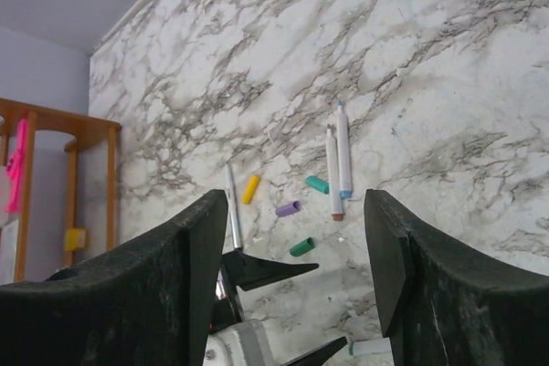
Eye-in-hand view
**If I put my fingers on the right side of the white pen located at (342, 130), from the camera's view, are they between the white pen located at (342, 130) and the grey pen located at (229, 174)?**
no

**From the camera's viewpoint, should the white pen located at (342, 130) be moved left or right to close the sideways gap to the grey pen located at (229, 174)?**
left

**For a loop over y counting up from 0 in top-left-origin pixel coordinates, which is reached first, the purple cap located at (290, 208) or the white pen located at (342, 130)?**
the white pen

